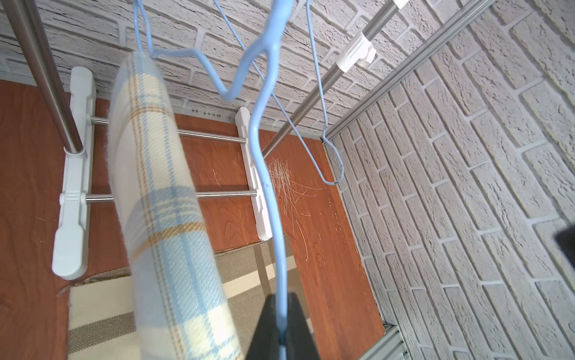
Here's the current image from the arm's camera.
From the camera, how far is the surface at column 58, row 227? 34.1 centimetres
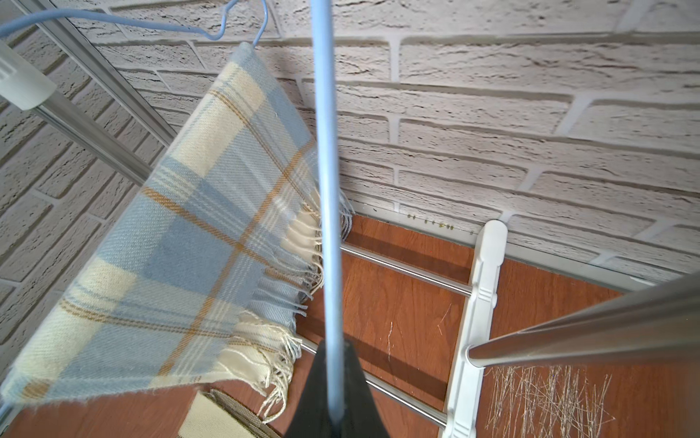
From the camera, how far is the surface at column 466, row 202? 39.1 centimetres
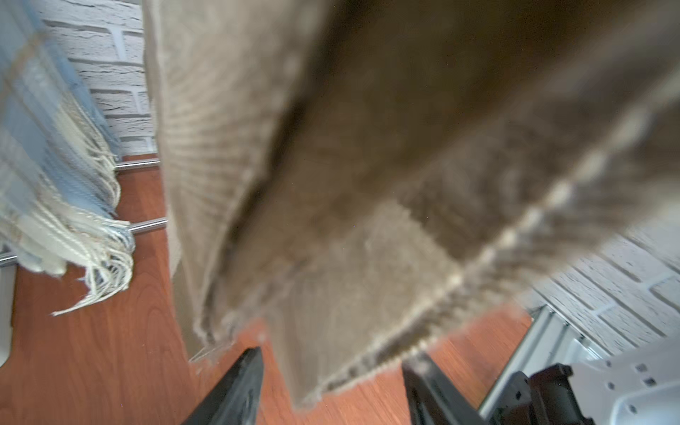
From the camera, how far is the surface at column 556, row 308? 51.0 centimetres
